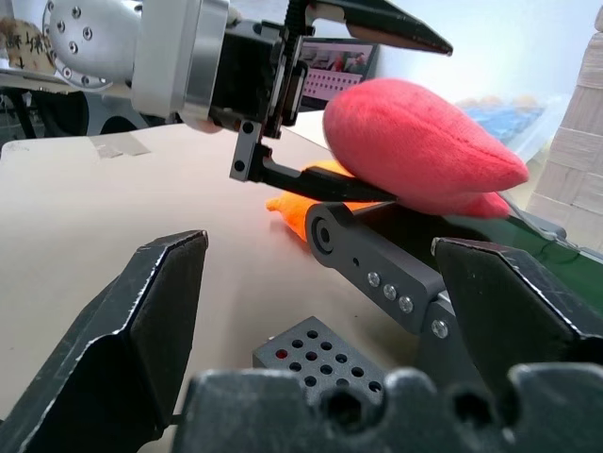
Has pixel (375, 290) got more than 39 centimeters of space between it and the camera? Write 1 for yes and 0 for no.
0
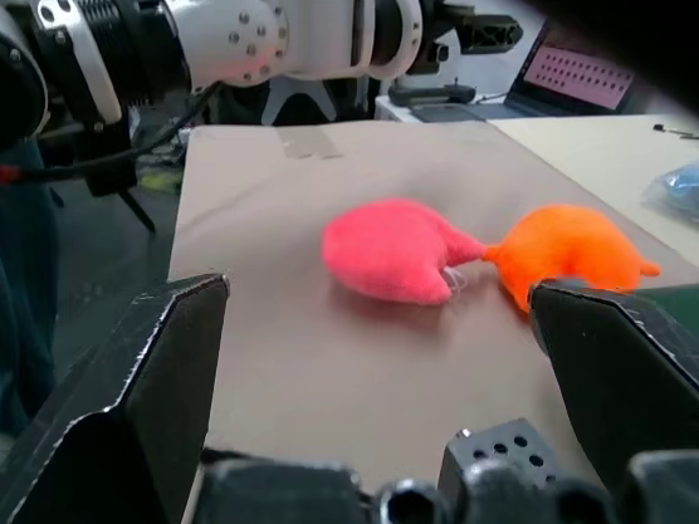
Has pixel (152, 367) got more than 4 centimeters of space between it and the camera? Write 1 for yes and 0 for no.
1
